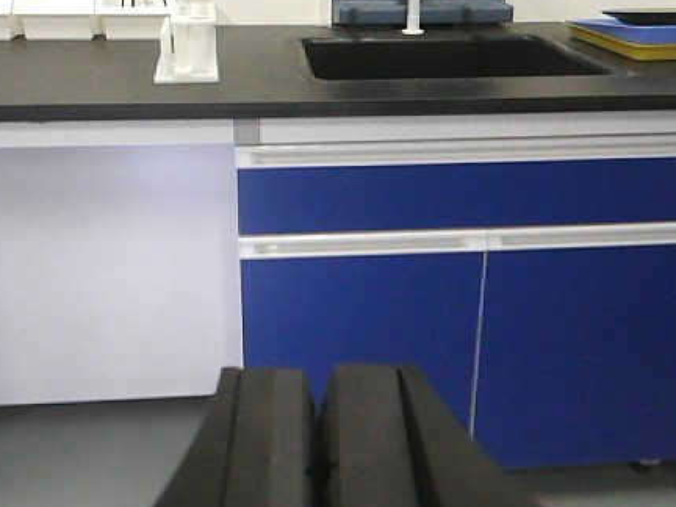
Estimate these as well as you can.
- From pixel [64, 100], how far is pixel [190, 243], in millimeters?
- Just about 520 millimeters.
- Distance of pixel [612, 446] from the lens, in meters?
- The depth is 1.399 meters.
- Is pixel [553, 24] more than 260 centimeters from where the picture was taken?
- no
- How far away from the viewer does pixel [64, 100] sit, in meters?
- Close to 1.069 meters.
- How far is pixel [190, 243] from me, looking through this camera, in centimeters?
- I'd say 154.3 centimeters.
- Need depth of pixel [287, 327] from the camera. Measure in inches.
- It's 49.0 inches away.
